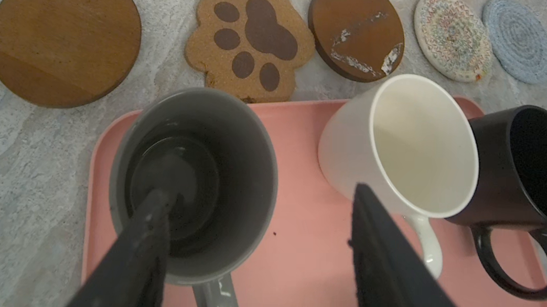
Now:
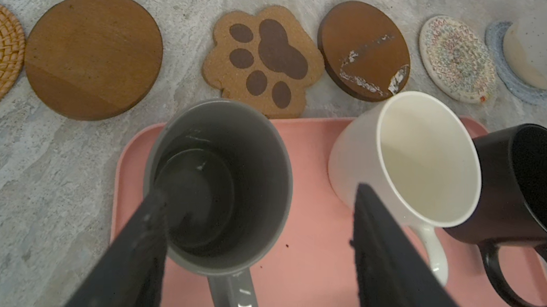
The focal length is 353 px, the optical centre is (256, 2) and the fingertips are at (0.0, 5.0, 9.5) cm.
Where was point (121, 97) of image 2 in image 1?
[95, 83]
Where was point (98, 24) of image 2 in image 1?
[69, 4]
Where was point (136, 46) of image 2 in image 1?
[111, 28]
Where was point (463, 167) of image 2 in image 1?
[459, 153]
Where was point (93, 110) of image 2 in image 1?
[64, 97]
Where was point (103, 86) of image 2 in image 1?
[76, 71]
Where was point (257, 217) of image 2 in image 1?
[241, 210]
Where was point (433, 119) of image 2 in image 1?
[429, 102]
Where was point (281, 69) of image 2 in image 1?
[269, 50]
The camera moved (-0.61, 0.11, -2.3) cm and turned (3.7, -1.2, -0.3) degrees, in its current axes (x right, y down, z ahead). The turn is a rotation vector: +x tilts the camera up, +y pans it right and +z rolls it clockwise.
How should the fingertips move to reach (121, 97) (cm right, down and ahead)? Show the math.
Match in image 1: (95, 83)
Lens distortion: small
Without the rotation = (95, 83) rotated by (-3.7, 1.2, 0.3) degrees = (101, 106)
Shift in x = 101 − 121 = -20 px
Pixels from centre = 101 − 256 = -155 px
Depth = (focal length × move right − pixels from centre × move ahead) ÷ shift = (353 × (-0.61) − (-155) × (-2.3)) ÷ (-20) = (-215.33 − 356.5) ÷ (-20) = -571.83 ÷ (-20) = 28.6 cm
Right of the camera ≈ -10.9 cm
Down from the camera ≈ 7.2 cm
From the fingertips = (right, down, depth) − fingertips = (-10.9, 7.2, 28.6) − (0.0, 5.0, 9.5) = (-10.9, 2.2, 19.1) cm
Between the fingers? no
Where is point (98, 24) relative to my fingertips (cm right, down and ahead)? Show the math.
Match in image 1: (69, 4)
Lens distortion: small
Without the rotation = (69, 4) rotated by (-3.7, 1.2, 0.3) degrees = (78, 26)
Shift in x = 78 − 98 = -20 px
Pixels from centre = 78 − 256 = -178 px
Depth = (focal length × move right − pixels from centre × move ahead) ÷ shift = (353 × (-0.61) − (-178) × (-2.3)) ÷ (-20) = (-215.33 − 409.4) ÷ (-20) = -624.73 ÷ (-20) = 31.2 cm
Right of the camera ≈ -13.9 cm
Down from the camera ≈ 1.8 cm
From the fingertips = (right, down, depth) − fingertips = (-13.9, 1.8, 31.2) − (0.0, 5.0, 9.5) = (-13.9, -3.2, 21.7) cm
Between the fingers? no
